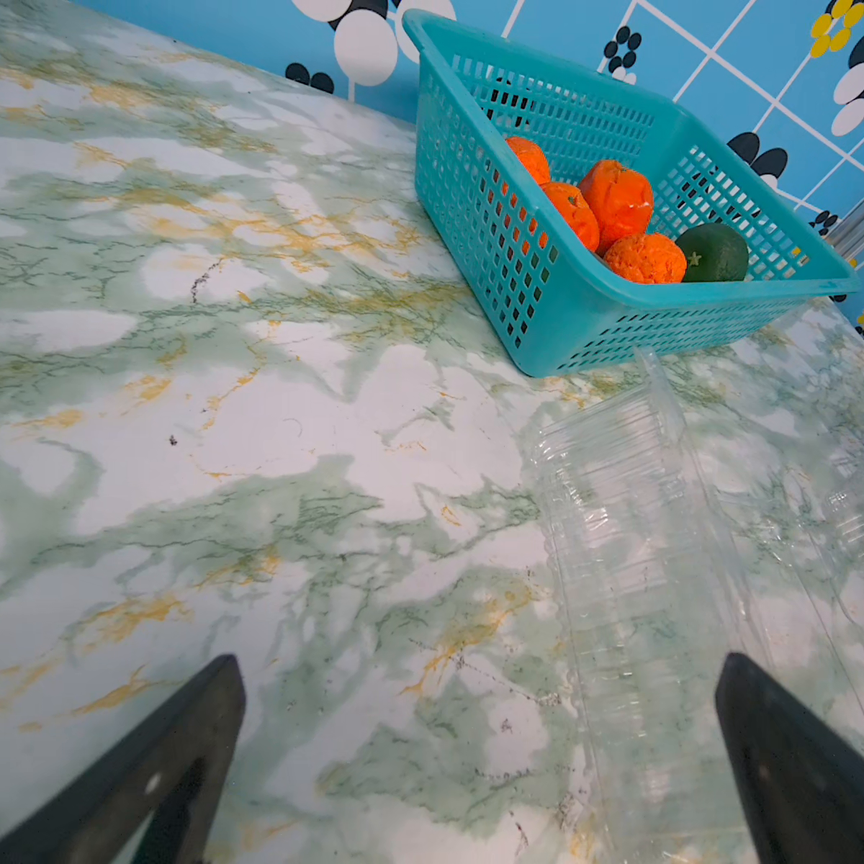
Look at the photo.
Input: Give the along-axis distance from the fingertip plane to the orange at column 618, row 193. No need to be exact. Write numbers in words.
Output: Thirty-nine centimetres
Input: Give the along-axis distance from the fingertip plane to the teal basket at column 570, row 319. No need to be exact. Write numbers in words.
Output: Twenty centimetres
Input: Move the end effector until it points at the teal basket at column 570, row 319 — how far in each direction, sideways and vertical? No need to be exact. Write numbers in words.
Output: Right: six centimetres, up: one centimetre
